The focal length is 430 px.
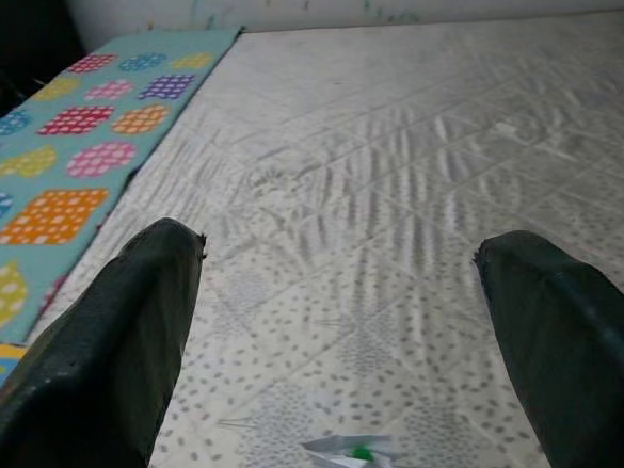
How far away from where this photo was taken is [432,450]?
378 millimetres

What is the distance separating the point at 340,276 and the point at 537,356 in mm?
457

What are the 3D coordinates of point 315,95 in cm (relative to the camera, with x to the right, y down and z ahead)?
(0.6, -30.3, 94.1)

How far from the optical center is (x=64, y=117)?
95.5 cm

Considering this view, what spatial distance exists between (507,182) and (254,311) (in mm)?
427

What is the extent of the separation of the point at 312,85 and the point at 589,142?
0.56 meters

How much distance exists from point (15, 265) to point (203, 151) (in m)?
0.35

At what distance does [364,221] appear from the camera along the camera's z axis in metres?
0.61

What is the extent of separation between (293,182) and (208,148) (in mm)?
213

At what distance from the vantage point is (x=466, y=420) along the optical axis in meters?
0.40

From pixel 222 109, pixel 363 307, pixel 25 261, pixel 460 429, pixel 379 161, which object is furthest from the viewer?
pixel 222 109

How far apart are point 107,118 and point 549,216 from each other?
87.4cm

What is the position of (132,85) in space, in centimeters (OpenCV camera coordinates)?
(-44.5, -36.8, 105.8)

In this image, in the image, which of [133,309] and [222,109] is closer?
[133,309]

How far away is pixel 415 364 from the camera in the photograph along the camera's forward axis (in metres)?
0.44

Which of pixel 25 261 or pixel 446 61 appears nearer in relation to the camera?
pixel 25 261

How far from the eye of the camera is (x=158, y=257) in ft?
0.26

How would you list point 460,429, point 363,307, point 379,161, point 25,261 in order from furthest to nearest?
point 379,161 > point 25,261 > point 363,307 > point 460,429

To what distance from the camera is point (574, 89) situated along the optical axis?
87.1 cm

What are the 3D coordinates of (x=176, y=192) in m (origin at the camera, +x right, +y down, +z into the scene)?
(-0.224, -0.068, 0.709)

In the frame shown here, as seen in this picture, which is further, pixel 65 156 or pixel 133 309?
pixel 65 156

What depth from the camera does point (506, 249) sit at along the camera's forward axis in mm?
93

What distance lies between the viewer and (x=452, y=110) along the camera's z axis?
840mm
